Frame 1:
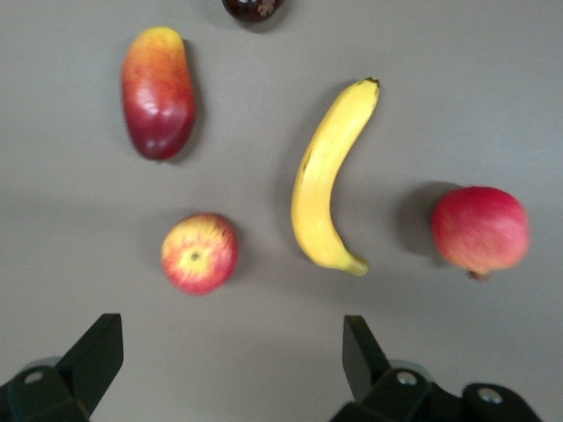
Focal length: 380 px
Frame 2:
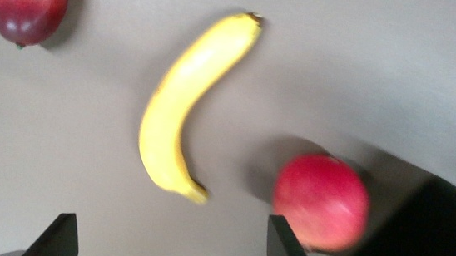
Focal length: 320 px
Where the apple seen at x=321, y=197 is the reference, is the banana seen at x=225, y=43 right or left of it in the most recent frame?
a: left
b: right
a: left

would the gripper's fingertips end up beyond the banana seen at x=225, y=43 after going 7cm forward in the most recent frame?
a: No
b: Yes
a: No

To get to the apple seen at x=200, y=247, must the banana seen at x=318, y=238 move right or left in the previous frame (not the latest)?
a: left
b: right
a: left

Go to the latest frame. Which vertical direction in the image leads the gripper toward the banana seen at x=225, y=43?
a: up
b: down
a: up

